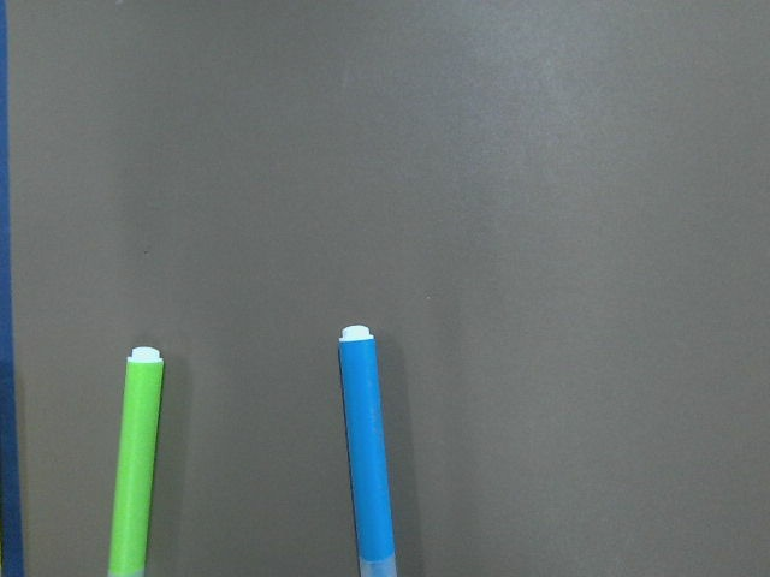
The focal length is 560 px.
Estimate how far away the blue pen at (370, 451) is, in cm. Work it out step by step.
Actual size ≈ 1.5 cm
Edge pixels: (349, 453), (384, 450)
Apparent size = √((384 − 349)² + (453 − 450)²) = 35 px
Depth = focal length × actual size ÷ apparent size = 560 × 1.5 ÷ 35 = 24.0 cm
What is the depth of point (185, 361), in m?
0.259
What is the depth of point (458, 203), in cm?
25.4
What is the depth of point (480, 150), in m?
0.255
